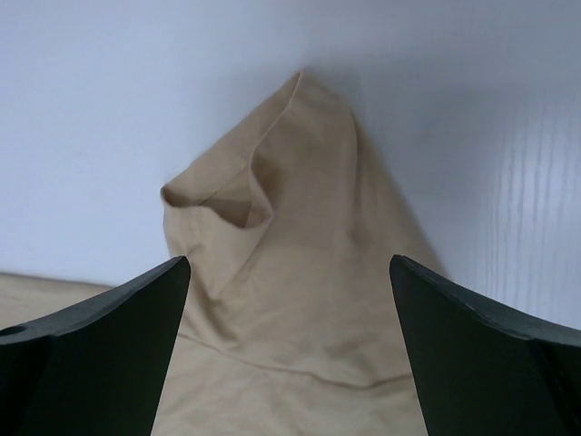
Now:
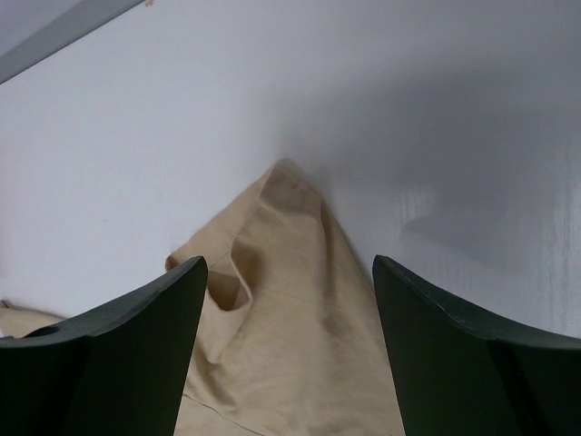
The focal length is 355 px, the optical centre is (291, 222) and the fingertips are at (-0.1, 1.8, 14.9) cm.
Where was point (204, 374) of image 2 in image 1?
[206, 310]
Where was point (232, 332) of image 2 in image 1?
[239, 265]
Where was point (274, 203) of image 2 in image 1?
[297, 118]
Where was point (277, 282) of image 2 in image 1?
[295, 204]
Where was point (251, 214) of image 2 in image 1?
[268, 132]
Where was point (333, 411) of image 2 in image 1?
[350, 329]
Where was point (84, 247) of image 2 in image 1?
[54, 189]
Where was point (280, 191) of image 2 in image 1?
[304, 105]
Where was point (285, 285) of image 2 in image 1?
[304, 206]
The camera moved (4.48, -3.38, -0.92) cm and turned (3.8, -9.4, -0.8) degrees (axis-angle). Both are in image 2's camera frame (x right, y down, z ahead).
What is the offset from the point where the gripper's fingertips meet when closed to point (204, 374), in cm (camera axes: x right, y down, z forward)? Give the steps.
Match in image 1: (206, 310)
Lens distortion: small
With the camera's turn undone = (206, 310) rotated by (-3.8, 9.4, 0.8) degrees = (263, 332)
Shift in x = 263 - 204 = 59 px
Pixels from centre = 263 - 291 = -28 px
Depth = (focal length * move right - pixels from centre * move ahead) / shift = (355 * 4.48 - (-28) * (-0.92)) / 59 = (1590.4 - 25.76) / 59 = 1564.64 / 59 = 26.5 cm
Right of the camera = (x - centre x) * depth / focal length = (204 - 291) * 26.5 / 355 = -6.5 cm
Down from the camera = (y - centre y) * depth / focal length = (374 - 222) * 26.5 / 355 = 11.3 cm
From the fingertips = (right, down, depth) - fingertips = (-6.5, 11.3, 26.5) - (-0.1, 1.8, 14.9) = (-6.4, 9.5, 11.6) cm
Would the fingertips close on that exact spot? no
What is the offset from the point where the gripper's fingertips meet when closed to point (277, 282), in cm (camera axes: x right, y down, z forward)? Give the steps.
Match in image 1: (295, 204)
Lens distortion: small
With the camera's turn undone = (295, 204) rotated by (-3.8, 9.4, 0.8) degrees = (354, 228)
Shift in x = 354 - 277 = 77 px
Pixels from centre = 354 - 291 = 63 px
Depth = (focal length * move right - pixels from centre * move ahead) / shift = (355 * 4.48 - 63 * (-0.92)) / 77 = (1590.4 - (-57.96)) / 77 = 1648.36 / 77 = 21.4 cm
Right of the camera = (x - centre x) * depth / focal length = (277 - 291) * 21.4 / 355 = -0.8 cm
Down from the camera = (y - centre y) * depth / focal length = (282 - 222) * 21.4 / 355 = 3.6 cm
From the fingertips = (right, down, depth) - fingertips = (-0.8, 3.6, 21.4) - (-0.1, 1.8, 14.9) = (-0.7, 1.8, 6.5) cm
Would the fingertips close on that exact spot? no
